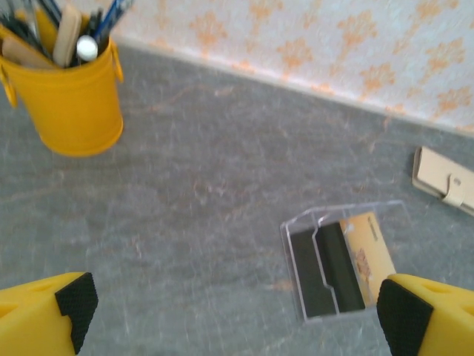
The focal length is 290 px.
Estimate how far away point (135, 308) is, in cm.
25.9
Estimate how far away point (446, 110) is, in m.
0.51
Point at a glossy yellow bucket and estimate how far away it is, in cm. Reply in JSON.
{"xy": [72, 104], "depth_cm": 27.4}
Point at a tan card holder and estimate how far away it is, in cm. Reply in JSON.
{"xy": [438, 176], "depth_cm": 40.9}
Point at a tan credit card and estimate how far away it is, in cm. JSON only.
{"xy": [361, 229], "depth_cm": 29.8}
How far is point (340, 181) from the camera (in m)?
0.39
